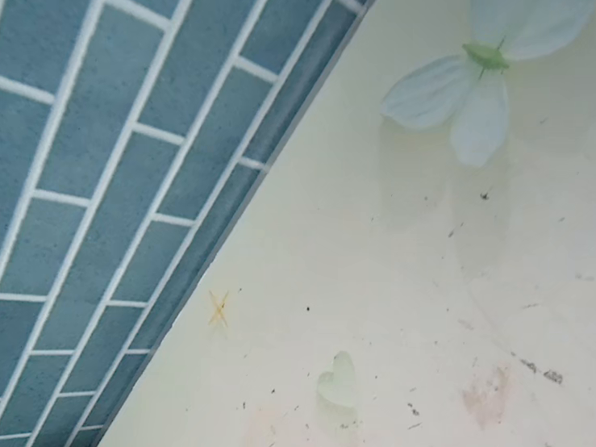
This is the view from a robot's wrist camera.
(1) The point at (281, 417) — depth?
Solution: 36 centimeters.
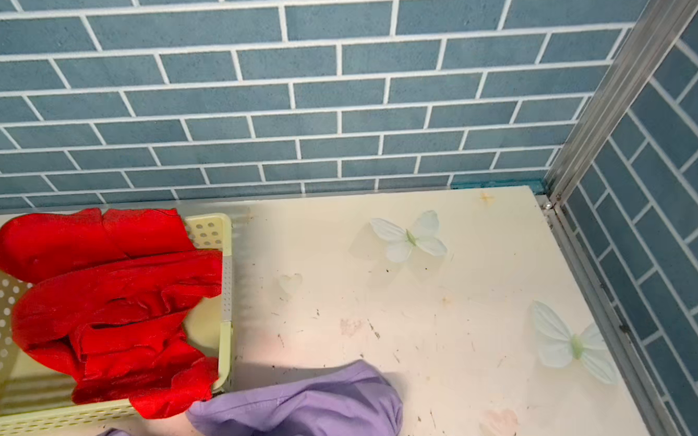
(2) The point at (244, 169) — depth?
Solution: 57 centimeters.
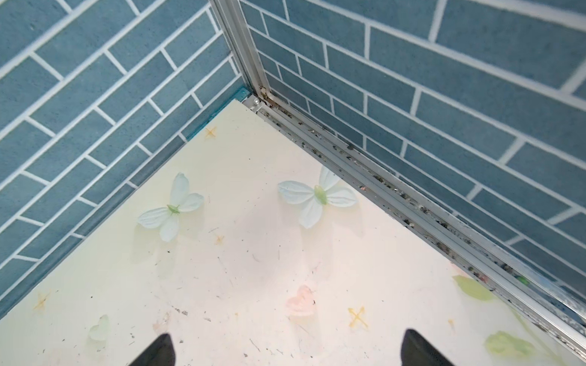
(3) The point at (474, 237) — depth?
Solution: 34 centimeters.
